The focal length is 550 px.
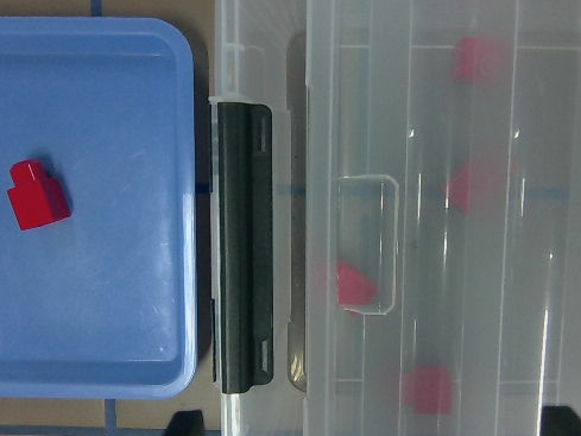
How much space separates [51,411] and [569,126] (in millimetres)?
518

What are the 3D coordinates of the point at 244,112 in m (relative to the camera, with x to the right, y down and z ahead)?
(-0.027, -0.062, 0.327)

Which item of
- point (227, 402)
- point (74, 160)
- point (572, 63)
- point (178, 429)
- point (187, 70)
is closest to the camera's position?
point (178, 429)

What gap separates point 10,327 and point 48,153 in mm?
170

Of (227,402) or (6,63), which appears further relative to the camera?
(6,63)

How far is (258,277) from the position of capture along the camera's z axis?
346mm

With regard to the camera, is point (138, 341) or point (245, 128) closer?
point (245, 128)

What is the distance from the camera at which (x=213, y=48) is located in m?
0.492

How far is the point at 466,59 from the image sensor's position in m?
0.316

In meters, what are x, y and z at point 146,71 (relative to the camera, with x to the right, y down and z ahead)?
(-0.127, -0.130, 0.500)

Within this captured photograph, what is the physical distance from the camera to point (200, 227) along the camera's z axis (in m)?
0.502

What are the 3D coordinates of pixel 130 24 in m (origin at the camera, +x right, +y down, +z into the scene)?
(-0.134, -0.162, 0.472)

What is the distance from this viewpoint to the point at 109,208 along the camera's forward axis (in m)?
0.518

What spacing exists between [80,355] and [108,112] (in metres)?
0.231

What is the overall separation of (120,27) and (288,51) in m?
0.141

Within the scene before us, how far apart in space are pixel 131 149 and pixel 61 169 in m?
0.068

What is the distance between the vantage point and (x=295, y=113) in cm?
49.3

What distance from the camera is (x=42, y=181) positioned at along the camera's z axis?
0.494 meters

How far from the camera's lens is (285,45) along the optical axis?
472 millimetres

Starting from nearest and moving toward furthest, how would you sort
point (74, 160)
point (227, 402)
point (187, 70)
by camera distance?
point (227, 402), point (187, 70), point (74, 160)

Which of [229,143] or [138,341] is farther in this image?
[138,341]

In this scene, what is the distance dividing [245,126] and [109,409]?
0.352 meters

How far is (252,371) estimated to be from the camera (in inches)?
13.73
